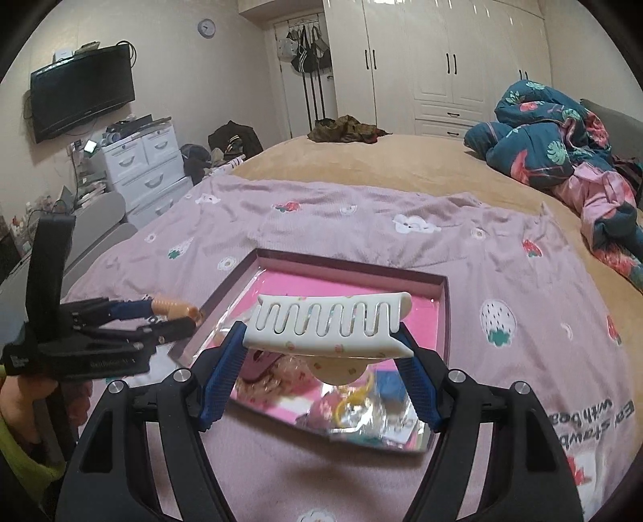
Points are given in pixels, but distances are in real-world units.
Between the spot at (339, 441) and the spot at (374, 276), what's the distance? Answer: 0.229 metres
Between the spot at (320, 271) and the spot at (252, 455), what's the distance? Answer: 0.272 metres
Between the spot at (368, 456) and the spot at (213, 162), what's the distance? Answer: 1.999 metres
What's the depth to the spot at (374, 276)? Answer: 0.347 metres
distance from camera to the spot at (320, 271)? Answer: 0.378 metres
